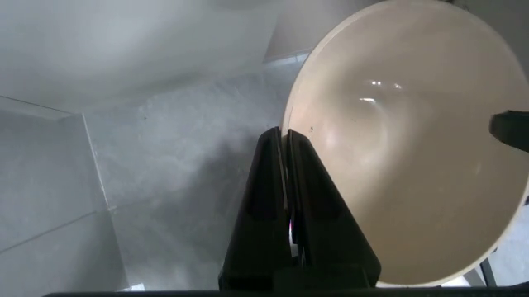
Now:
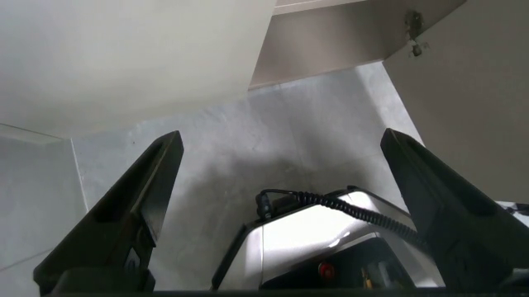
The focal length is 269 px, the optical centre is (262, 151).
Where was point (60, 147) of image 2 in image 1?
[72, 122]
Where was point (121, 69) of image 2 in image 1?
[127, 38]
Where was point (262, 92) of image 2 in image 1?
[277, 65]
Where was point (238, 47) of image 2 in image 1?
[254, 13]
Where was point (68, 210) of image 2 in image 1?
[82, 185]
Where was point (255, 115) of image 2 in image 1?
[270, 89]
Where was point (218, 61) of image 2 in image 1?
[232, 29]
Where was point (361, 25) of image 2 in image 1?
out of view
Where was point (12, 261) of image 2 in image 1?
[31, 235]
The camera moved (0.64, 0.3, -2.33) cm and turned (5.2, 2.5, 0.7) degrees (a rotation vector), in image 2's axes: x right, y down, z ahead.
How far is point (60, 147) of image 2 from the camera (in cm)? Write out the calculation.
In image 1: (72, 122)
Lens distortion: small
With the camera's turn undone = (72, 122) rotated by (-5.2, -2.5, -0.7) degrees = (55, 148)
Parallax in x = 55 - 60 = -5 px, too small to triangulate
Depth ≈ 60.0 cm
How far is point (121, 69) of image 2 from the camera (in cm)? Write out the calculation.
In image 1: (127, 38)
Lens distortion: small
With the camera's turn undone = (127, 38) rotated by (-5.2, -2.5, -0.7) degrees = (116, 65)
Parallax in x = 116 - 121 = -5 px, too small to triangulate
Depth ≈ 31.8 cm
